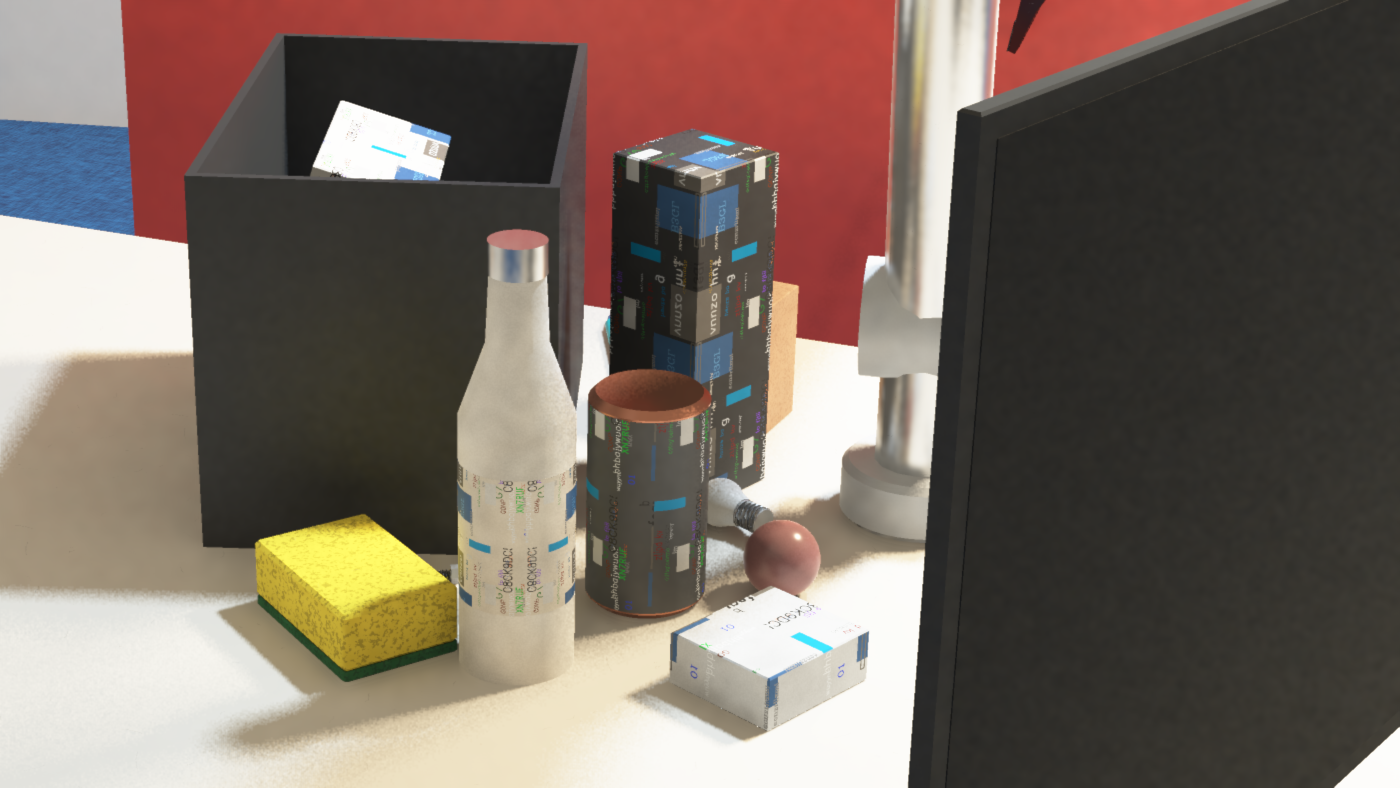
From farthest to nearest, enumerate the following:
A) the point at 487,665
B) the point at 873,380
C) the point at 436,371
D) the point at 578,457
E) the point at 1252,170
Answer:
1. the point at 873,380
2. the point at 578,457
3. the point at 436,371
4. the point at 487,665
5. the point at 1252,170

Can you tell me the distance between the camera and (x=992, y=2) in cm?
128.4

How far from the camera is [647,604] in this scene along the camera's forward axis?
134.0cm

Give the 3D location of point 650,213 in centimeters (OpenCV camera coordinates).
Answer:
(-2.8, -10.3, 142.2)

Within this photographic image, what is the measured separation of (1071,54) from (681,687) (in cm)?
80.4

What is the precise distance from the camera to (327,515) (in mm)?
1402

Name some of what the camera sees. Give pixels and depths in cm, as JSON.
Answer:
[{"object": "ball", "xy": [781, 557], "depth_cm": 135.0}, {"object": "sponge", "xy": [356, 597], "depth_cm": 127.8}]

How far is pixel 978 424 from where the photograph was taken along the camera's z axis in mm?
725

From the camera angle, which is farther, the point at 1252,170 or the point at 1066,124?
the point at 1252,170

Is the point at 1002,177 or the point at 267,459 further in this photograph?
the point at 267,459

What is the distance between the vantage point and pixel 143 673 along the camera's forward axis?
1.276 m

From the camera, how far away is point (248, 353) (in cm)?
136.5

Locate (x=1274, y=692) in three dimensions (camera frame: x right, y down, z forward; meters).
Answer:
(0.225, 0.117, 0.976)

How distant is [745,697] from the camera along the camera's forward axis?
124.5cm

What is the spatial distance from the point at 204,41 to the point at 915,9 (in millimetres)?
1028

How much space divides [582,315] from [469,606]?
419 millimetres

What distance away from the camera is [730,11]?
198.2cm

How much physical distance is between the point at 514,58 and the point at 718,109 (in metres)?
0.435
